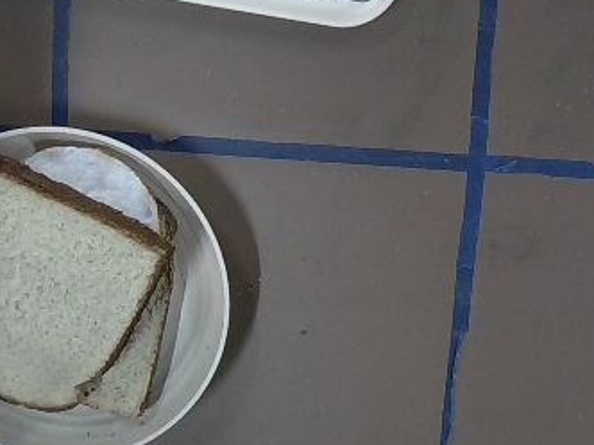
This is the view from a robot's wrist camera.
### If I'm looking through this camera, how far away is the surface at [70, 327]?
0.480 m.

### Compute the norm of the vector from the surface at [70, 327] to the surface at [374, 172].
0.194 m.

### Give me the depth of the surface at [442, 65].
0.467 m.

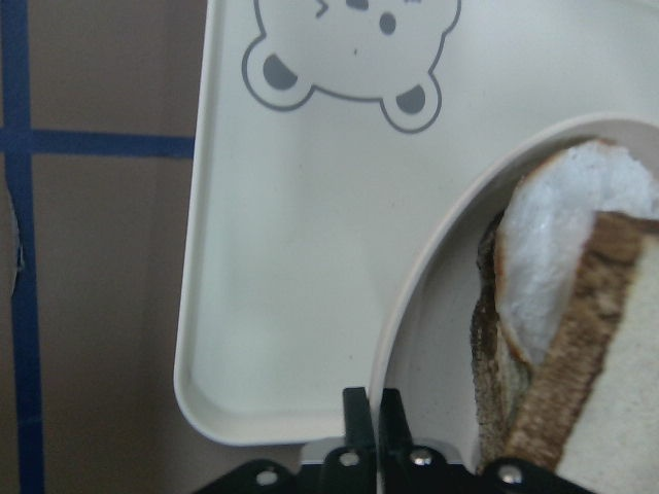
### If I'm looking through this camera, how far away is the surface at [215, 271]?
0.224 m.

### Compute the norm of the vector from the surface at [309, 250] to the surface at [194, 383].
0.083 m.

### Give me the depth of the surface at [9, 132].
0.197 m.

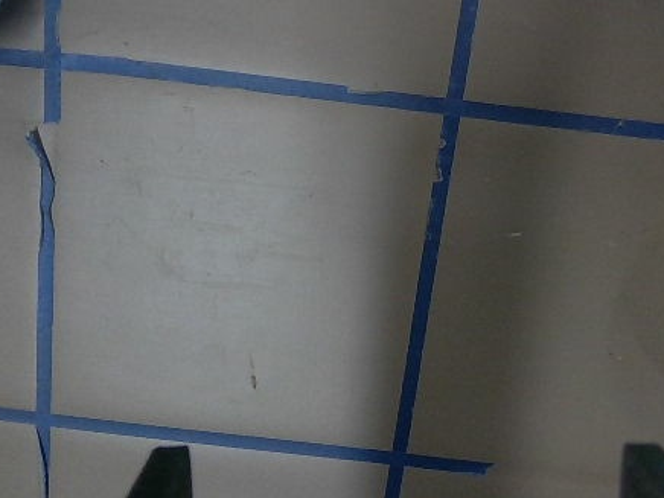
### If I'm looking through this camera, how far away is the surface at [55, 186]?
0.440 m.

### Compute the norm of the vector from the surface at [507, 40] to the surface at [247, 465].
0.325 m.

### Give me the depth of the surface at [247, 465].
0.492 m.

